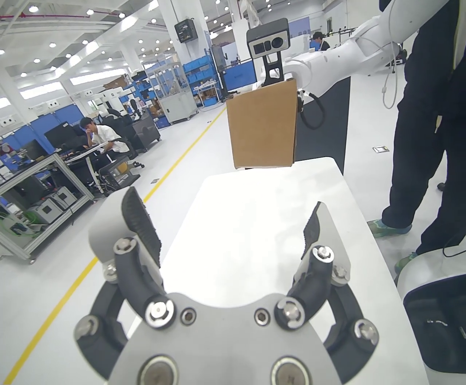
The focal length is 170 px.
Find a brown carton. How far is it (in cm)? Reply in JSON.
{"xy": [262, 125], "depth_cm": 20.1}
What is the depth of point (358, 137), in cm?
202.7
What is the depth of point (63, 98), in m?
5.45
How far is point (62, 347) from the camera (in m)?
1.07
